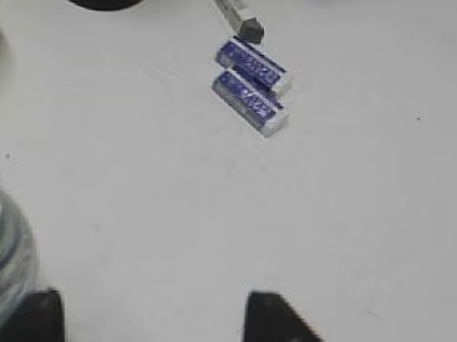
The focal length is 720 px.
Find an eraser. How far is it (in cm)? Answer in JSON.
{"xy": [257, 106], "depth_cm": 44.1}
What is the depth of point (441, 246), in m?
0.418
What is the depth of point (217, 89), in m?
0.453
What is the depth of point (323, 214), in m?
0.419
